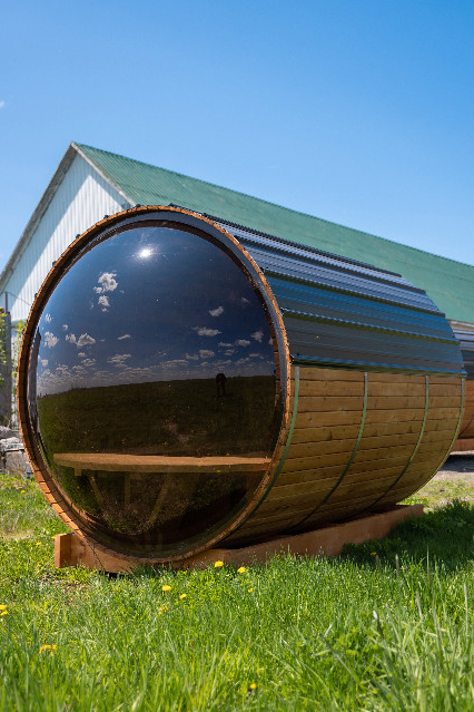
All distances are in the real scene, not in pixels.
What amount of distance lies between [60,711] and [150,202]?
16.4m

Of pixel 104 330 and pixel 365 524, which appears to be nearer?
pixel 104 330

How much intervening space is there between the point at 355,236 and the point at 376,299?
22.5 meters

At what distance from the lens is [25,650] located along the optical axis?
2627 millimetres

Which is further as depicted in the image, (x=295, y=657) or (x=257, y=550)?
(x=257, y=550)

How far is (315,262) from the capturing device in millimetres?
5363

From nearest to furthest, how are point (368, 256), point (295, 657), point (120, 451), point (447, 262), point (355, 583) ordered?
point (295, 657)
point (355, 583)
point (120, 451)
point (368, 256)
point (447, 262)

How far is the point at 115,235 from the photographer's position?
4.97m

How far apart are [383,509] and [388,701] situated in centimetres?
430

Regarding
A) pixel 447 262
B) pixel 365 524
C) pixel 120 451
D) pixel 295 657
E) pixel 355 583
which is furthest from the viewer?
pixel 447 262

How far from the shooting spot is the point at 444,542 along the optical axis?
214 inches

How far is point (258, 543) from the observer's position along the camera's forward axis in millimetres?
4674

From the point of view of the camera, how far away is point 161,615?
10.9ft

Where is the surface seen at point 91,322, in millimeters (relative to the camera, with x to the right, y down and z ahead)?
(-975, -225, 4702)

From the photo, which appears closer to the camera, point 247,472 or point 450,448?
point 247,472

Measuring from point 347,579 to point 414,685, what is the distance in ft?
5.60

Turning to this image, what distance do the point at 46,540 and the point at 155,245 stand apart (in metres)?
2.97

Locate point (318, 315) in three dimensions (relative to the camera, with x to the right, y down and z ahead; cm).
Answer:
(54, -26, 458)

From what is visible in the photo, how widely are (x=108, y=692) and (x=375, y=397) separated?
3.17 m

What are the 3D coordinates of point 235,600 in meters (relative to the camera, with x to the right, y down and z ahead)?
(-0.01, 1.20, 3.50)

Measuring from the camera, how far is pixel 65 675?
2.48 m

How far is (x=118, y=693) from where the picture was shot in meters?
2.32

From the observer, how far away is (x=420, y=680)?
6.89 feet
